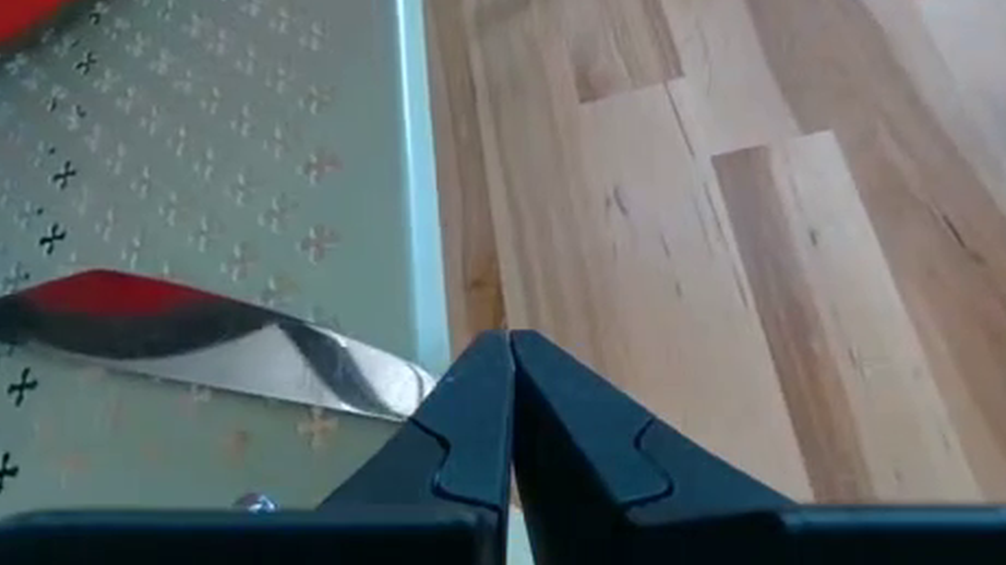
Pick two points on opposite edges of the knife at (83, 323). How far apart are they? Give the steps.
Actual span ~ 1.7 cm
Edges: (76, 361), (94, 272)
Apparent span = sqrt((94 - 76)**2 + (361 - 272)**2) = 91 px
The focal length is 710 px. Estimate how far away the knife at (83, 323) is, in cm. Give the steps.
Depth = focal length * actual span / apparent span = 710 * 1.7 / 91 = 13.3 cm
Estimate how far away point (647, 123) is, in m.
0.287
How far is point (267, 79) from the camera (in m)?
0.147
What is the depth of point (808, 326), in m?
0.236
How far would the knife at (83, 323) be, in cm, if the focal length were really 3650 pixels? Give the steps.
Depth = focal length * actual span / apparent span = 3650 * 1.7 / 91 = 68.2 cm
